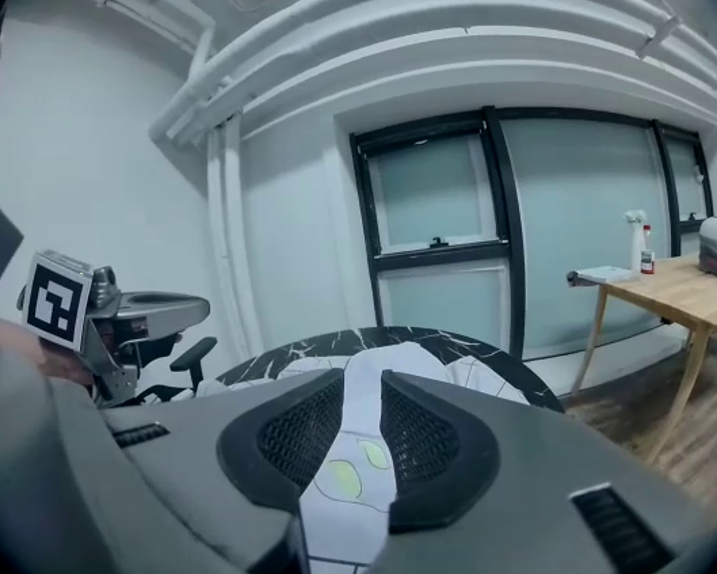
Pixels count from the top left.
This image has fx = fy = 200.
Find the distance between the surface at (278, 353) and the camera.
644 mm.
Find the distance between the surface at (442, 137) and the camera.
1013 mm.
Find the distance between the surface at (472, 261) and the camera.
1154 mm.
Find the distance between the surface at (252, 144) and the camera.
1099 mm.
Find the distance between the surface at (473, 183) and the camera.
1057 mm.
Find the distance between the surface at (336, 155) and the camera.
948 mm.
